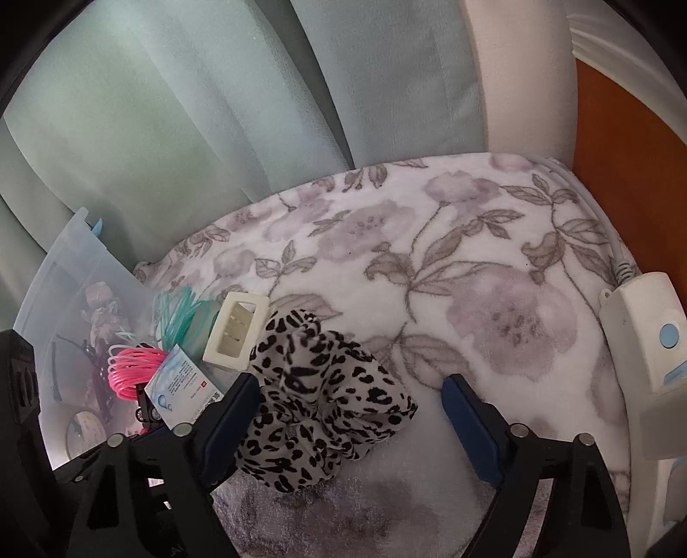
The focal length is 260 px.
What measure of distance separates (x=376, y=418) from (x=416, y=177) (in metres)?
0.19

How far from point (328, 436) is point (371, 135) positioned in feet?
0.72

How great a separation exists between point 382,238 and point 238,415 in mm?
143

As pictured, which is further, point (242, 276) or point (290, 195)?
point (290, 195)

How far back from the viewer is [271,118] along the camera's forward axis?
0.17 meters

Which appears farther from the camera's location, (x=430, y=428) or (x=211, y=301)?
(x=211, y=301)

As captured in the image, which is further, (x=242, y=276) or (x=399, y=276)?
(x=242, y=276)

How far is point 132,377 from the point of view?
0.468 ft

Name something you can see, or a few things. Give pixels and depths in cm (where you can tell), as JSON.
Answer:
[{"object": "leopard-print scrunchie", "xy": [326, 399], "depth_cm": 9.8}, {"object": "white controller", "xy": [644, 335]}, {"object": "translucent container", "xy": [73, 275]}]

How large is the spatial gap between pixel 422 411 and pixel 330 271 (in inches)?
4.30

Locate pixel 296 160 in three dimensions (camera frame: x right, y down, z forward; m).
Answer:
(-0.046, -0.127, 0.211)

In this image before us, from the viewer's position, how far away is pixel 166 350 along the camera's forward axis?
17.7cm

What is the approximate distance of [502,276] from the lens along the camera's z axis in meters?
0.13

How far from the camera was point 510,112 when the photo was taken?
0.16m

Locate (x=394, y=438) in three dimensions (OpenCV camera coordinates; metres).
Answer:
(0.021, 0.063, 0.107)

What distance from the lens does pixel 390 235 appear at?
0.18 m

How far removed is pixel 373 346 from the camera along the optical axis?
0.451ft

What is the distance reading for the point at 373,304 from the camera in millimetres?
152
